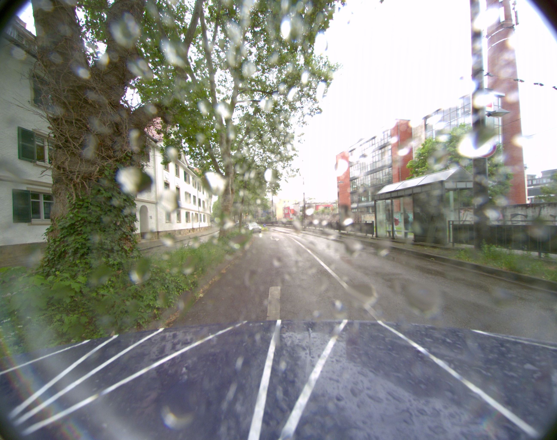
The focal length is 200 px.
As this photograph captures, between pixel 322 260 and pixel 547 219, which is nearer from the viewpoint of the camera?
pixel 322 260

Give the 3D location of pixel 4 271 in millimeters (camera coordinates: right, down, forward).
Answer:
(-10990, 1985, 7813)

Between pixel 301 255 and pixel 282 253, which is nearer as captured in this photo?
pixel 301 255

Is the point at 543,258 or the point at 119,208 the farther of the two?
the point at 543,258

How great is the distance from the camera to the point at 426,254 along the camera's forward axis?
24.8 feet

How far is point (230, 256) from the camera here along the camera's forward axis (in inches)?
310

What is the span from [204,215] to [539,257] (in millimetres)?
41793

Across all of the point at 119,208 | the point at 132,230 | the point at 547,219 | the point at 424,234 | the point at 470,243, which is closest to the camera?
the point at 119,208

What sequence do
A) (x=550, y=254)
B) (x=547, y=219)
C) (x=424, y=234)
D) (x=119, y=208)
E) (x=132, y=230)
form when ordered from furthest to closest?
(x=547, y=219) → (x=424, y=234) → (x=550, y=254) → (x=132, y=230) → (x=119, y=208)

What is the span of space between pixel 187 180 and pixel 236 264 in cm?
2700

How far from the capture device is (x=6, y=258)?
27.8 ft

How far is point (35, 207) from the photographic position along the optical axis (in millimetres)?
10154

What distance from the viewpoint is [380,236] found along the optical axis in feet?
38.2

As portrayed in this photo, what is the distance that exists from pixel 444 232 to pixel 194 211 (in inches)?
1276

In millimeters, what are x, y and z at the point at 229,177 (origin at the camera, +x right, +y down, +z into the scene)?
(-2719, -2402, 10584)

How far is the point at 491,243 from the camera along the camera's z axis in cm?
617

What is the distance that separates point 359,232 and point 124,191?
43.6 ft

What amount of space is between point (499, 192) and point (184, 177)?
127 ft

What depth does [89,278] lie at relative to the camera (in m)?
2.75

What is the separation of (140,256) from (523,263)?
27.1 feet

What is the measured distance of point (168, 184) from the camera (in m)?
22.8

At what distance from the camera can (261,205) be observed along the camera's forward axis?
79418 mm

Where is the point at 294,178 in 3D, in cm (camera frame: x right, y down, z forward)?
(140, -406, 1831)
